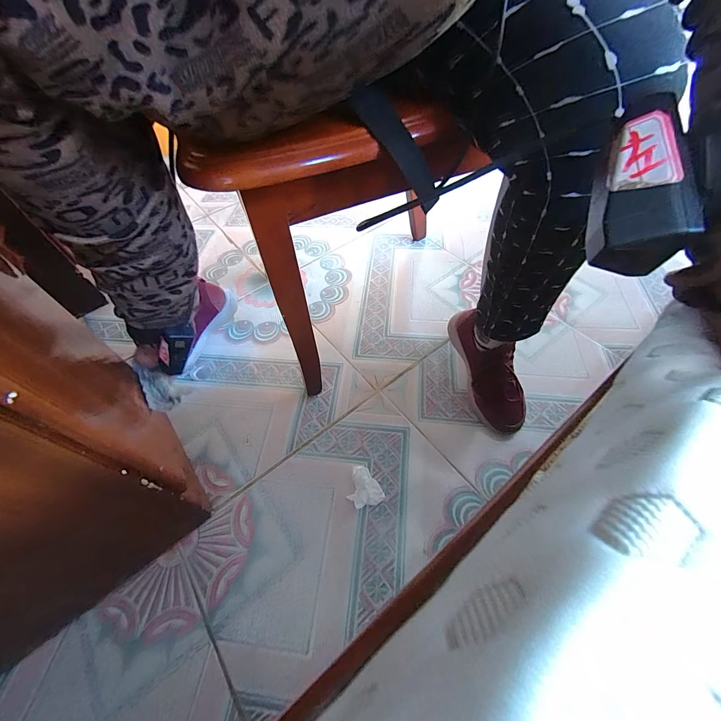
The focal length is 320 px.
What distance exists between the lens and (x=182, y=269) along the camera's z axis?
0.342 metres

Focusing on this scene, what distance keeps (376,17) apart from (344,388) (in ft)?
1.656

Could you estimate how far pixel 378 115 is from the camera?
28.0 centimetres

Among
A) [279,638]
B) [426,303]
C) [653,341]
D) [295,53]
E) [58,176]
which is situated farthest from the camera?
[426,303]

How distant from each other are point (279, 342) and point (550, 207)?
0.533 metres

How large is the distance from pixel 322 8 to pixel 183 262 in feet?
0.834

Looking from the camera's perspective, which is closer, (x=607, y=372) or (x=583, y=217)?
(x=583, y=217)

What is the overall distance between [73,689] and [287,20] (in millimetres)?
685

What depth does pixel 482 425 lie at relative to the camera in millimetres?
554

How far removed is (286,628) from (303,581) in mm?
52

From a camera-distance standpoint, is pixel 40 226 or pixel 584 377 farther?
pixel 584 377

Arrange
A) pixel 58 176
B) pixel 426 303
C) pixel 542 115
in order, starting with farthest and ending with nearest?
pixel 426 303
pixel 542 115
pixel 58 176

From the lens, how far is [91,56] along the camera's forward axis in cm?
15.0

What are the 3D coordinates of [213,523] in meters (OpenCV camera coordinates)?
(-0.223, 0.247, 0.490)

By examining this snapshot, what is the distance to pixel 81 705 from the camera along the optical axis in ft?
1.266

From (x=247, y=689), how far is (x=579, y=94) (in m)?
0.668

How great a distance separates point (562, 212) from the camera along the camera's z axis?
0.292m

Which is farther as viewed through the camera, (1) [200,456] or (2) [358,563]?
(1) [200,456]

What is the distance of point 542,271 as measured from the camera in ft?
1.201

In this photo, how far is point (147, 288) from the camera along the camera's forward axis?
0.337 m

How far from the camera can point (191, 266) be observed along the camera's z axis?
1.144 feet

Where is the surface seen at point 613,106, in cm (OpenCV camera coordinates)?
(17.9, -17.9, 22.8)

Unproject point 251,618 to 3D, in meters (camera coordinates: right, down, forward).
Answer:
(-0.142, 0.337, 0.423)
